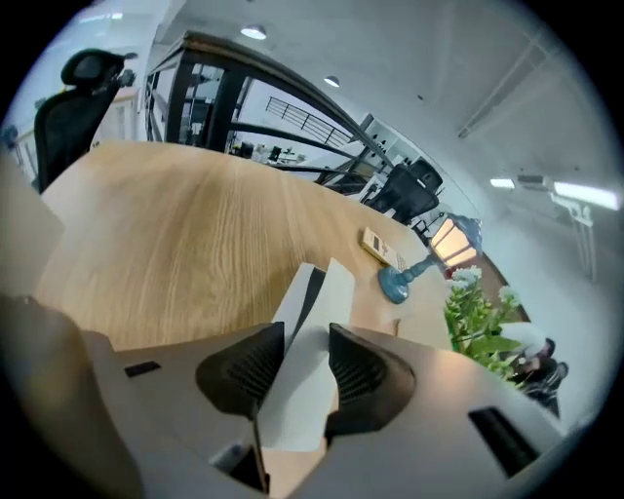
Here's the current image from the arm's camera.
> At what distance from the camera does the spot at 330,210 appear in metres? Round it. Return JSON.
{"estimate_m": 0.34}
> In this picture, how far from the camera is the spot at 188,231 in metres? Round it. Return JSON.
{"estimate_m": 0.15}
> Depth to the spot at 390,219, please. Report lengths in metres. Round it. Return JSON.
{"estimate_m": 0.54}
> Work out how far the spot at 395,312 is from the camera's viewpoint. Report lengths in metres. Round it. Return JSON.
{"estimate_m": 0.24}
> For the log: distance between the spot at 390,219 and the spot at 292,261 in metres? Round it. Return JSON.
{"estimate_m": 0.51}
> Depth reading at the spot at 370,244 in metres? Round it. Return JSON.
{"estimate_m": 0.29}
